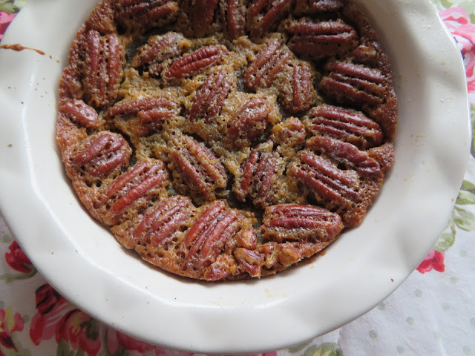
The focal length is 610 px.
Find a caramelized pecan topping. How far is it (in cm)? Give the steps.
Position in the image: (300, 223)
Opposite edges: (263, 222), (342, 224)
Size in the image = sqrt((342 - 263)^2 + (224 - 222)^2) = 79 px
Real size: about 3.0 cm
Distance from the camera = focal length * real size / size in the image = 610 * 3.0 / 79 = 23.2 cm
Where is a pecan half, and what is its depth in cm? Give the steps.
Position in the image: (338, 176)
Opposite edges: (303, 150), (371, 202)
Size in the image = sqrt((371 - 303)^2 + (202 - 150)^2) = 86 px
Real size: about 3.4 cm
Distance from the camera = focal length * real size / size in the image = 610 * 3.4 / 86 = 24.1 cm
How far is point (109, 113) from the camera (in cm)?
24.5
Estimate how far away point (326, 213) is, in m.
0.24
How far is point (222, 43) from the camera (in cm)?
25.5
